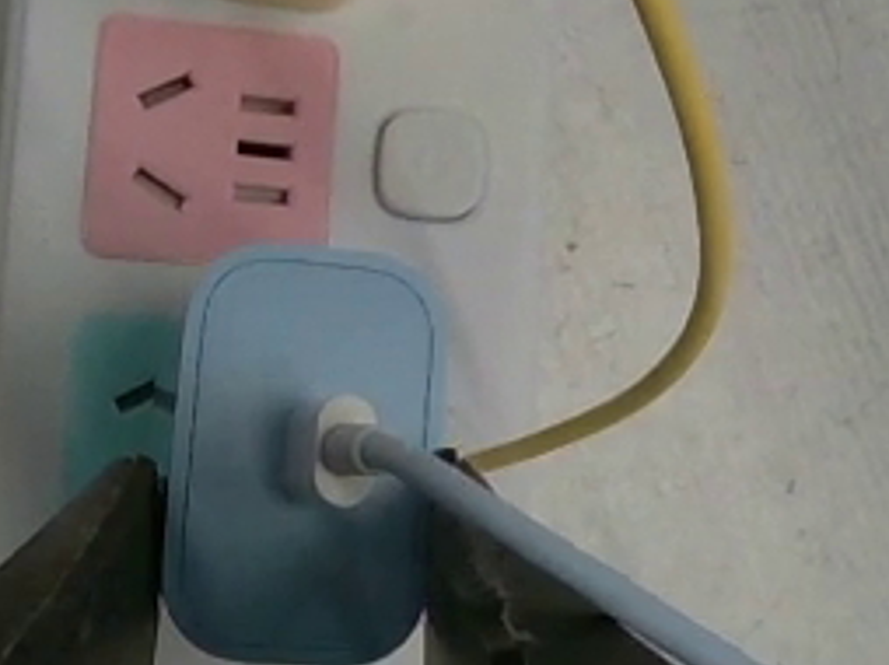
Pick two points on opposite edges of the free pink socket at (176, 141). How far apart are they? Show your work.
True span ≈ 3.2 cm
Opposite edges: (88, 135), (329, 152)
Span in the image = √((329 − 88)² + (152 − 135)²) = 242 px
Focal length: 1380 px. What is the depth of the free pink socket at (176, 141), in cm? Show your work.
Depth = focal length × true span / span in the image = 1380 × 3.2 / 242 = 18.2 cm
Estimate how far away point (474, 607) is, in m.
0.103
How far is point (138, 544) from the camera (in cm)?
13.5
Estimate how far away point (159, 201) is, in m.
0.184
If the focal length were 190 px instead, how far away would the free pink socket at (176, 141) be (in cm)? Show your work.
Depth = focal length × true span / span in the image = 190 × 3.2 / 242 = 2.5 cm
